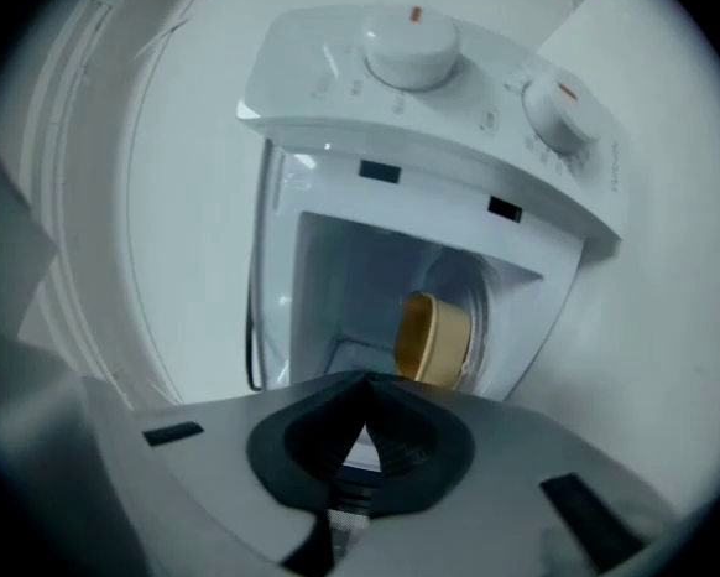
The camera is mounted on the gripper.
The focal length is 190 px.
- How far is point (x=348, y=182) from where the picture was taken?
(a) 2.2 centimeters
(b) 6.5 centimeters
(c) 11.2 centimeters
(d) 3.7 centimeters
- c
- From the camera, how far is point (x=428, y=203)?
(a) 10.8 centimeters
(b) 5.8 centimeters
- a
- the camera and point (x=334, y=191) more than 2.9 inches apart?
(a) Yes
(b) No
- a
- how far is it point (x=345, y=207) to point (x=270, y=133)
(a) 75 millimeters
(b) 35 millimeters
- a
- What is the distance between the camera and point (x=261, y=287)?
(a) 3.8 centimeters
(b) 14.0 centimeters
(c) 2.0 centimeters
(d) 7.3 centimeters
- b
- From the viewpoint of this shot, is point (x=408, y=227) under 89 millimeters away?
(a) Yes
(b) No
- b
